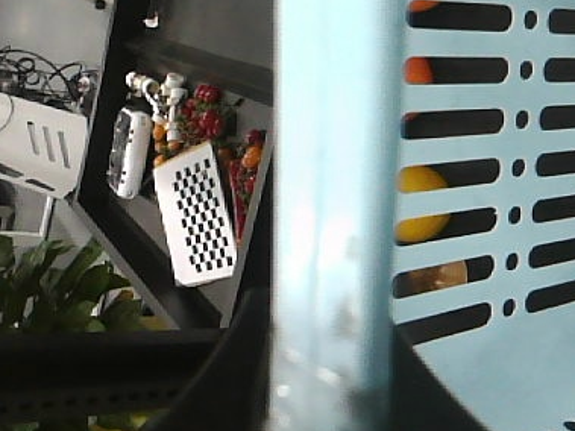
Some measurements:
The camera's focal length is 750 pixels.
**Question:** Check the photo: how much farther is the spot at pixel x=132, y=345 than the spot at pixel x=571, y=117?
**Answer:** 65.0 centimetres.

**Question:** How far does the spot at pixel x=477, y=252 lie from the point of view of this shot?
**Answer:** 26.2 centimetres.

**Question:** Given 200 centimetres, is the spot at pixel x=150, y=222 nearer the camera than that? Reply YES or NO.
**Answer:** YES.

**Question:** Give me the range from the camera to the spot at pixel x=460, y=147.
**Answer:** 24.9 centimetres.

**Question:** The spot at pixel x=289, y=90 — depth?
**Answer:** 8.1 centimetres.

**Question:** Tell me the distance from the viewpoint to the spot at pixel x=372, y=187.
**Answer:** 7.9 centimetres.

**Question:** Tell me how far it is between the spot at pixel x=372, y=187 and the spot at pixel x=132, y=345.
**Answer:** 88.0 centimetres.

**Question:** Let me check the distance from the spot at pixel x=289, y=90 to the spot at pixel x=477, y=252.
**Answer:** 19.4 centimetres.

